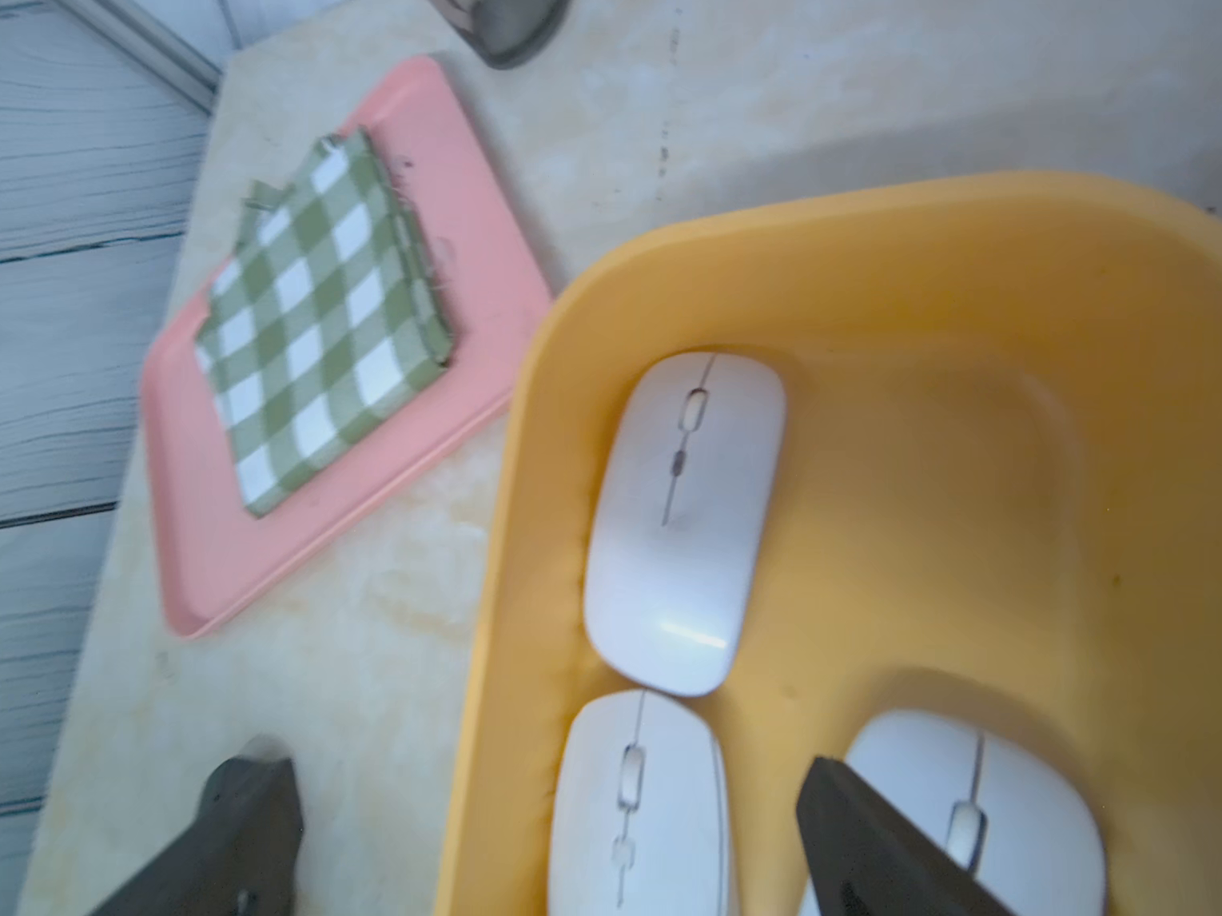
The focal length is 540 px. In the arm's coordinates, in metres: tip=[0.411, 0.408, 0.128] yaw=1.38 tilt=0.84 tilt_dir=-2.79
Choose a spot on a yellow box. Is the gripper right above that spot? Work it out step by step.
Yellow box: at (1046, 546)
Where the gripper would land: (691, 697)
Gap right in the picture ≈ 0.094 m
Gap up in the picture ≈ 0.042 m
Picture right, in the arm's axes = (cos(yaw), sin(yaw)) = (cos(1.38), sin(1.38)) = (0.190, 0.982)
Picture up, in the arm's axes = (-sin(yaw), cos(yaw)) = (-0.982, 0.190)
Move = gap right × picture right + gap up × picture up = 0.094 × (0.190, 0.982) + 0.042 × (-0.982, 0.190) = (-0.023, 0.100) m
New position = tip + move = (0.411, 0.408) + (-0.023, 0.100) = (0.388, 0.508) m
Distance to move = √((-0.023)² + 0.100²) = 0.103 m
Lined up (within 0.02 m)? 0.103 ≥ 0.02, so no
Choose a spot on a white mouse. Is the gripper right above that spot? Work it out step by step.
White mouse: at (700, 429)
Where the gripper would land: (691, 697)
Gap right in the picture ≈ 0.009 m
Gap up in the picture ≈ 0.077 m
Picture right, in the arm's axes = (cos(yaw), sin(yaw)) = (cos(1.38), sin(1.38)) = (0.190, 0.982)
Picture up, in the arm's axes = (-sin(yaw), cos(yaw)) = (-0.982, 0.190)
Move = gap right × picture right + gap up × picture up = 0.009 × (0.190, 0.982) + 0.077 × (-0.982, 0.190) = (-0.074, 0.023) m
New position = tip + move = (0.411, 0.408) + (-0.074, 0.023) = (0.337, 0.431) m
Distance to move = √((-0.074)² + 0.023²) = 0.077 m
Lined up (within 0.02 m)? 0.077 ≥ 0.02, so no
